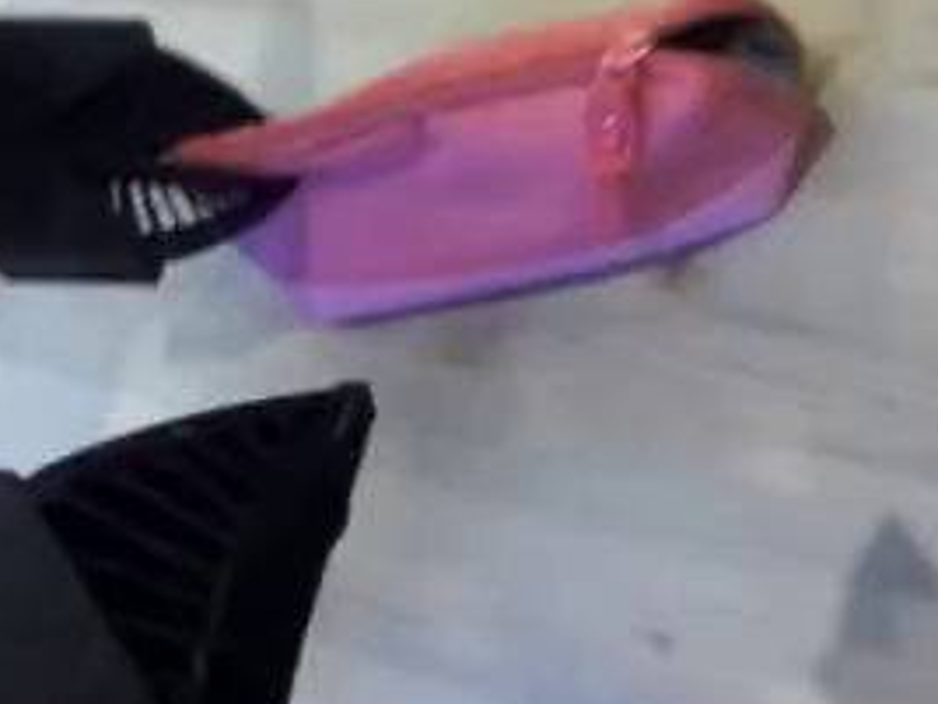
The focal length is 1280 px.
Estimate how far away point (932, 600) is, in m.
0.411
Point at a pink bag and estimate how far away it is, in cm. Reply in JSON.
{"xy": [579, 145], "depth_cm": 41.7}
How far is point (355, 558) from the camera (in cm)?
49.5
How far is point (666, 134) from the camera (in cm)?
41.1
